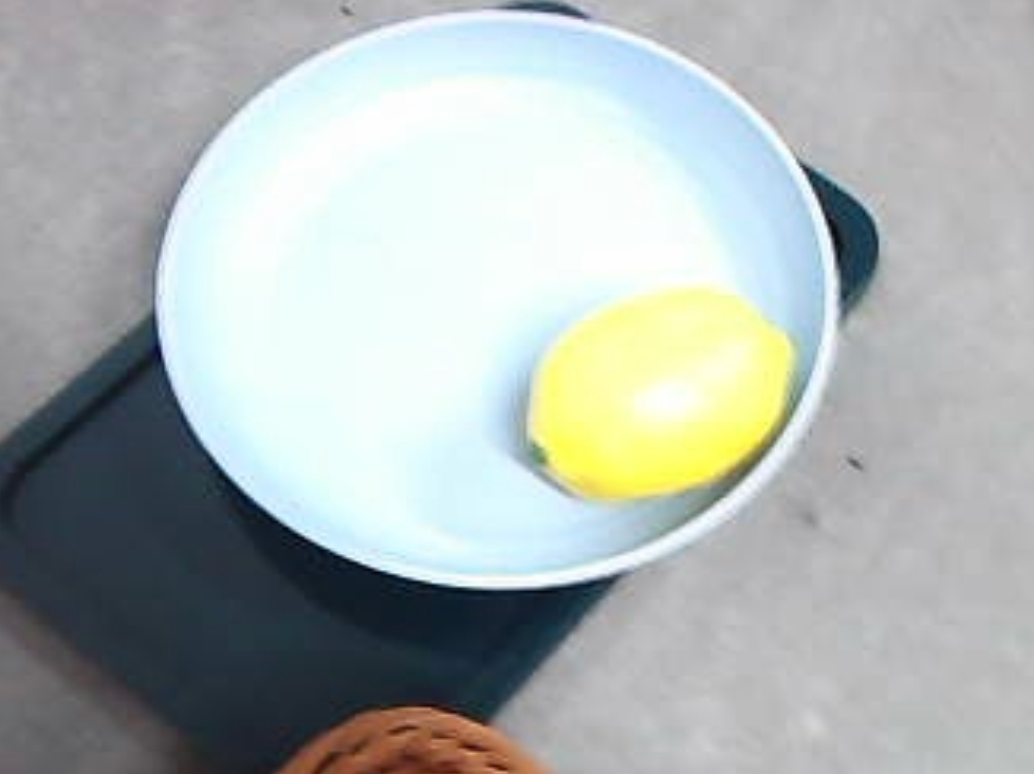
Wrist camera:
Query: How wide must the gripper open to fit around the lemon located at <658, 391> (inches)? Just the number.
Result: 3.0
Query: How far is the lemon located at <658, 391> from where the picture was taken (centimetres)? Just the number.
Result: 39.3
